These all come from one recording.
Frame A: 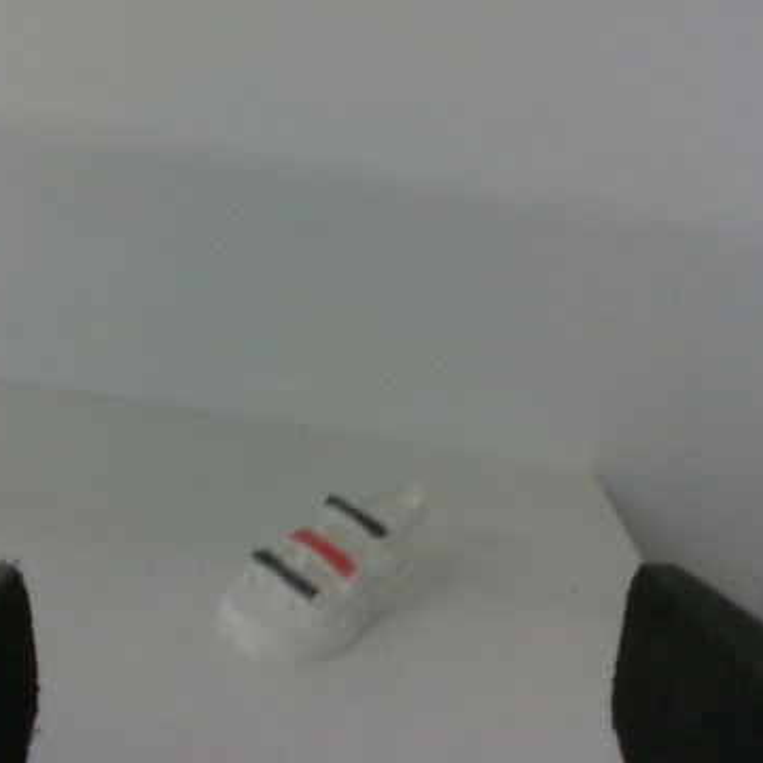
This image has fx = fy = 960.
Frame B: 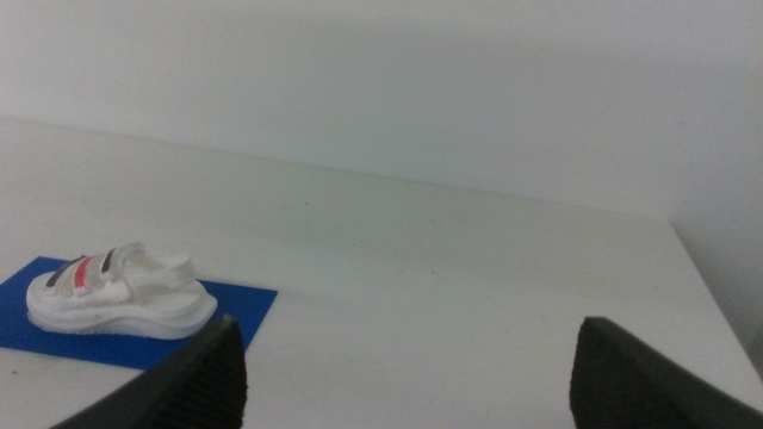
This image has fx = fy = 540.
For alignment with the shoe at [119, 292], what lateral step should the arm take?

Just about 7 in to the left.

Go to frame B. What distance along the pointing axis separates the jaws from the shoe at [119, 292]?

8 in forward.

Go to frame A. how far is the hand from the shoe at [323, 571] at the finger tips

13 in, roughly.

